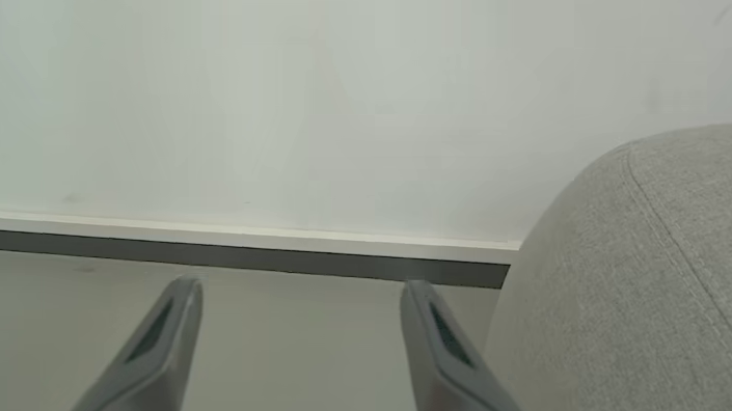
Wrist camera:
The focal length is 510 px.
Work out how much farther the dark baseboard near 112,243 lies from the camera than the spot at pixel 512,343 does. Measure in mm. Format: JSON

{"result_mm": 345}

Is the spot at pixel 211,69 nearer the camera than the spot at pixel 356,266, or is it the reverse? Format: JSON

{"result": "spot at pixel 211,69"}

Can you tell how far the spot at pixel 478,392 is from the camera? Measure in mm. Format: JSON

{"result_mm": 78}

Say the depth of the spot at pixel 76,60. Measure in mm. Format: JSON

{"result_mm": 549}

